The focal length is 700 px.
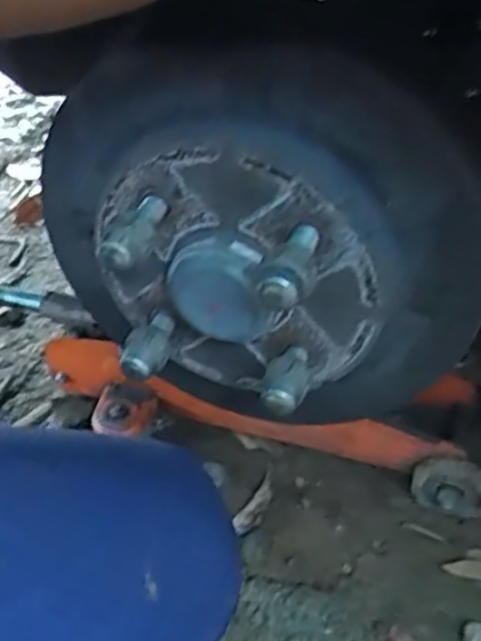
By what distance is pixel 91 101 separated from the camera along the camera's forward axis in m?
0.319

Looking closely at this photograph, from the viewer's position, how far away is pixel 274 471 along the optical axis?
2.337ft

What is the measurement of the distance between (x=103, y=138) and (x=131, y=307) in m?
0.092

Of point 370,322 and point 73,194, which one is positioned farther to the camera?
point 73,194

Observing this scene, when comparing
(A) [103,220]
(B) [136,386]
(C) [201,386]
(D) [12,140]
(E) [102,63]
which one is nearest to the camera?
(E) [102,63]

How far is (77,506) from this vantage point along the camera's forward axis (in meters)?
0.332

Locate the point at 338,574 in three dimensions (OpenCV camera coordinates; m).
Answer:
(0.082, 0.214, 0.615)

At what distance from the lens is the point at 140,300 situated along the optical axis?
1.204ft

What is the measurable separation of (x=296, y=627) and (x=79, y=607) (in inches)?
11.33

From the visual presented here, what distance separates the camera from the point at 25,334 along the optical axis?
1.012 metres

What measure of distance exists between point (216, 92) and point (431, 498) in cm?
48.5

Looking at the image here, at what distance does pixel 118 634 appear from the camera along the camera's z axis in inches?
12.45

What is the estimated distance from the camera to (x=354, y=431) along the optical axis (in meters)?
0.665

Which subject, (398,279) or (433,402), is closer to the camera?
(398,279)

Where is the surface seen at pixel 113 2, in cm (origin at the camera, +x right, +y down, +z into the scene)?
(-3.9, -9.8, 20.9)

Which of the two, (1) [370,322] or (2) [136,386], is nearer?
(1) [370,322]

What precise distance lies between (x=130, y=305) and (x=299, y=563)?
0.349m

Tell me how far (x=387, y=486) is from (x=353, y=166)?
0.460 metres

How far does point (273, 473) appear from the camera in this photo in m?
0.711

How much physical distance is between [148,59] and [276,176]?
7.6 cm

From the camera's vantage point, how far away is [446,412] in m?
0.712

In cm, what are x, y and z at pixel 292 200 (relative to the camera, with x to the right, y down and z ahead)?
(2.2, -5.1, 29.5)

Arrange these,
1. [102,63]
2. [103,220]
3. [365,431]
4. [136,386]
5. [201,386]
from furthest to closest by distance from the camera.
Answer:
1. [136,386]
2. [365,431]
3. [201,386]
4. [103,220]
5. [102,63]
